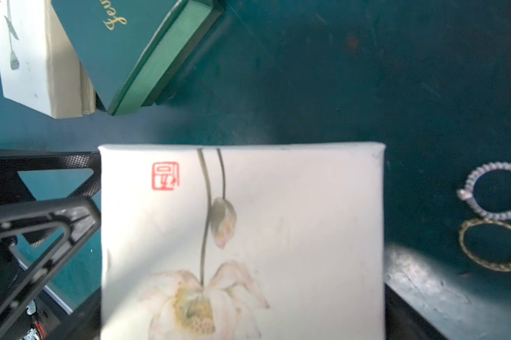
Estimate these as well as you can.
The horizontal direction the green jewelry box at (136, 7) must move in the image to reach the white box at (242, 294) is right.
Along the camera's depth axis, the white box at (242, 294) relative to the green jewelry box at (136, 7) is closer.
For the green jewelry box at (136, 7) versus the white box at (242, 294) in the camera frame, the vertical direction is up.
